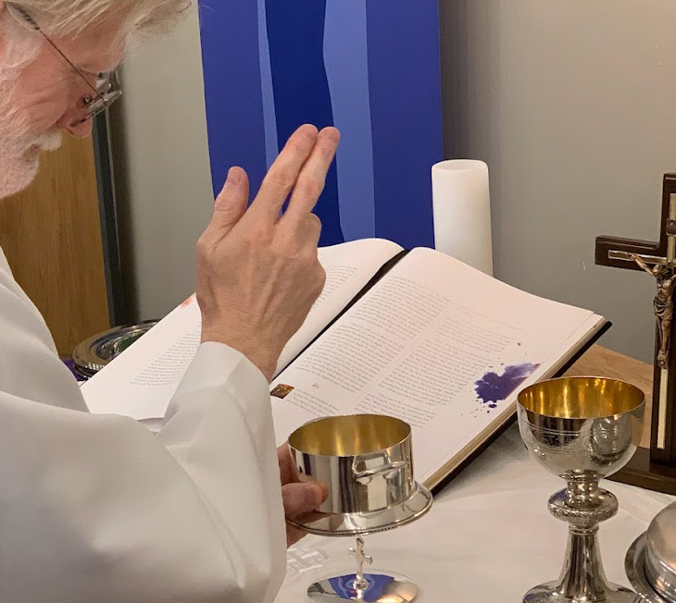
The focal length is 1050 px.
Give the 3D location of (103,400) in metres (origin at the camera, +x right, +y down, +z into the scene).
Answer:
(-0.27, 0.11, 1.20)

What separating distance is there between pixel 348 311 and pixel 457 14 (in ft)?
3.84

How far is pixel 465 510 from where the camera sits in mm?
989

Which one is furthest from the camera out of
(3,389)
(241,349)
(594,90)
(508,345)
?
(594,90)

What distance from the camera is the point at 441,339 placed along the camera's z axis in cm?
113

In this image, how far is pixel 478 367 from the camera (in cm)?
109

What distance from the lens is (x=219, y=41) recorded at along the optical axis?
2.40m

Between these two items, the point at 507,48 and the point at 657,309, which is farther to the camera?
the point at 507,48

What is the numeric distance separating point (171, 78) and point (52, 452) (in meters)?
2.40

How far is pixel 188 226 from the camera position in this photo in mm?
3033

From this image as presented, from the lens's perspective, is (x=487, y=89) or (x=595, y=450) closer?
(x=595, y=450)

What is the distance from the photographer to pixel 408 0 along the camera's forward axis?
80.6 inches

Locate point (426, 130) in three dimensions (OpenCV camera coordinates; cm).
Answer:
(18, -34, 212)

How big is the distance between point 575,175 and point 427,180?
29 centimetres

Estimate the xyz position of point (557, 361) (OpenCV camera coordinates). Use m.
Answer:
(0.22, 0.06, 1.07)

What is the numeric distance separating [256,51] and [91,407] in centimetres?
131

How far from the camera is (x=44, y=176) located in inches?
110

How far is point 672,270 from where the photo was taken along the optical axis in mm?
987

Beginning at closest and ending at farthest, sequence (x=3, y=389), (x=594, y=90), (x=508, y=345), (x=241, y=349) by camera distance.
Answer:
(x=3, y=389) → (x=241, y=349) → (x=508, y=345) → (x=594, y=90)

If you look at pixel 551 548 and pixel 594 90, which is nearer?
pixel 551 548

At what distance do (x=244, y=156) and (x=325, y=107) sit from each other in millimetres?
284

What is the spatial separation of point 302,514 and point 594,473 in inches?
9.0

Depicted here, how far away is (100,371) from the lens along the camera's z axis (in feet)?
4.19
